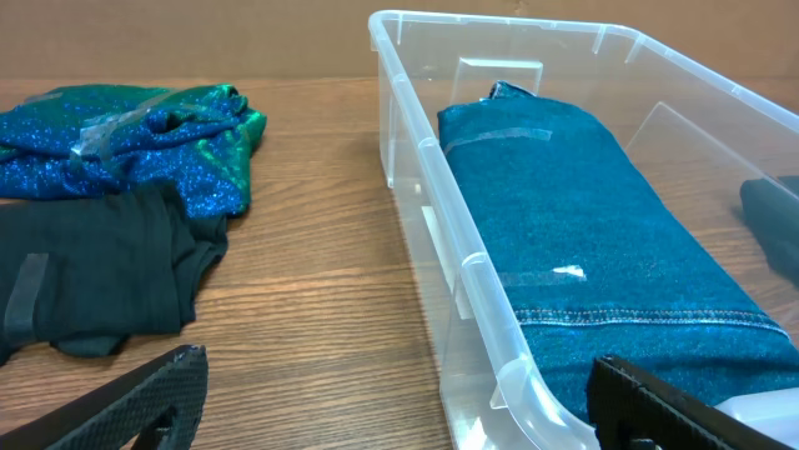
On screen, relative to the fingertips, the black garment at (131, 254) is higher.
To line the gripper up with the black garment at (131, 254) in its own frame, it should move 174 mm left and 58 mm down.
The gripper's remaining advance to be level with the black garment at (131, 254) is 154 mm.
